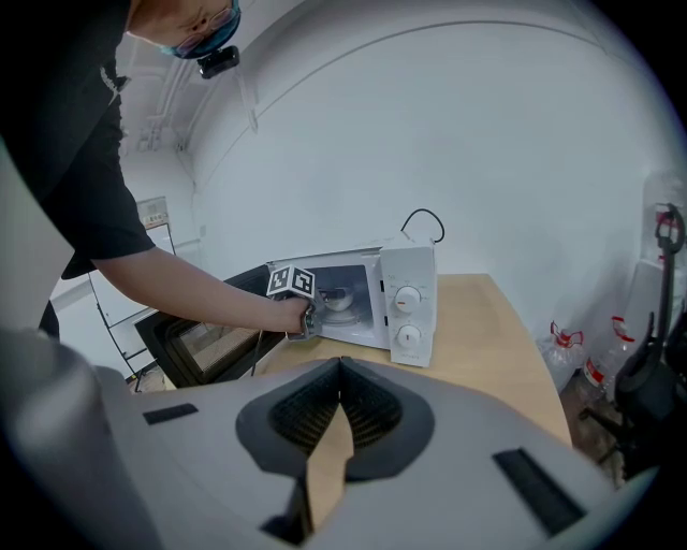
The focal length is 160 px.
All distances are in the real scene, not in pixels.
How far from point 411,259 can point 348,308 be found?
0.280 m

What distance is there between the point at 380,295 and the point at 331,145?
0.852 meters

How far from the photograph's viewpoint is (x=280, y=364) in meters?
0.351

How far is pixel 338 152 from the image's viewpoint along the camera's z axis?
2.345 ft

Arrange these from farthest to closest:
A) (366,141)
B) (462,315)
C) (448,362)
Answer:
(366,141) → (462,315) → (448,362)

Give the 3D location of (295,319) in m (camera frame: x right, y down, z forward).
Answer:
(-0.099, 0.092, 0.331)

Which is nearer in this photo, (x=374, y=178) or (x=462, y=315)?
(x=462, y=315)

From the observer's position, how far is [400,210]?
685mm

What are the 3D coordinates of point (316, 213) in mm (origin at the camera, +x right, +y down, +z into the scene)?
(-152, -368, 901)

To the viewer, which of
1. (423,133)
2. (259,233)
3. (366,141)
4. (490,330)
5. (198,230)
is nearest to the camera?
(490,330)

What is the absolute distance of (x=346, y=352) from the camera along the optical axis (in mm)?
358

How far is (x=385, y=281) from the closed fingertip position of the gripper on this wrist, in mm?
164

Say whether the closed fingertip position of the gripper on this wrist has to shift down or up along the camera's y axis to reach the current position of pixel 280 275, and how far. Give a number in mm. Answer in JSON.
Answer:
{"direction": "up", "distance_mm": 55}

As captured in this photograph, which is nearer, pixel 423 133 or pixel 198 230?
pixel 423 133

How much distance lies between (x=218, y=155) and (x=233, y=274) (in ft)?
4.289

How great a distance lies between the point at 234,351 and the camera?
0.318 m

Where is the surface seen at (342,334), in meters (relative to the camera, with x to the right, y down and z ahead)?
(0.002, 0.142, 0.382)

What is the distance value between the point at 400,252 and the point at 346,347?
269 millimetres

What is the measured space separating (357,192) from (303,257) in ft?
1.857

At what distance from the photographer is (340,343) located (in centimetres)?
39.4

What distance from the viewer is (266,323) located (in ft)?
0.936

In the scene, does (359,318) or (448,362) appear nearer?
(448,362)

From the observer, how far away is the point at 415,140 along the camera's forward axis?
0.540 meters

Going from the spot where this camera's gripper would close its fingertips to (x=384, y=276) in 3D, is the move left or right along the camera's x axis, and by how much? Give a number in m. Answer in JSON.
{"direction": "right", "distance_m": 0.072}

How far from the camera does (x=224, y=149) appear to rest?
1.119 metres

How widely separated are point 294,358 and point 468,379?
374 millimetres

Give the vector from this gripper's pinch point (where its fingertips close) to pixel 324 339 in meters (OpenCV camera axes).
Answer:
(-0.040, 0.119, 0.314)
